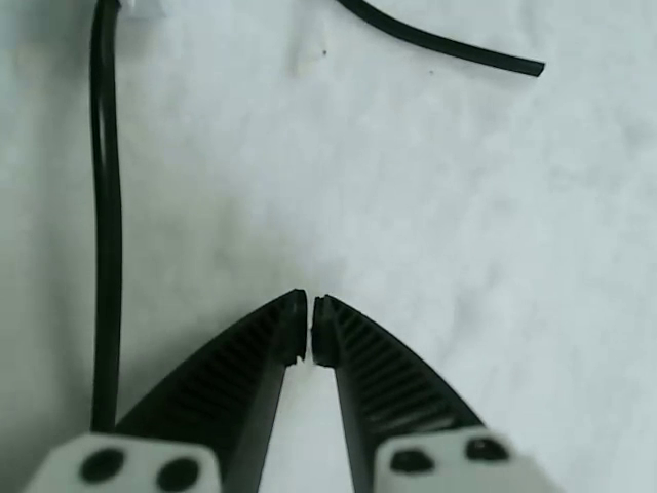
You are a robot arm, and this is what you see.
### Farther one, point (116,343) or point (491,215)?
point (491,215)

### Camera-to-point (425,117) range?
about 5.6 in

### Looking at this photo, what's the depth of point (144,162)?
about 5.2 in

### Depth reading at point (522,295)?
about 5.6 in

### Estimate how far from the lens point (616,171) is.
about 5.9 in

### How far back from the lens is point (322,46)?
about 5.5 in

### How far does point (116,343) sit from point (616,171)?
about 6.2 in

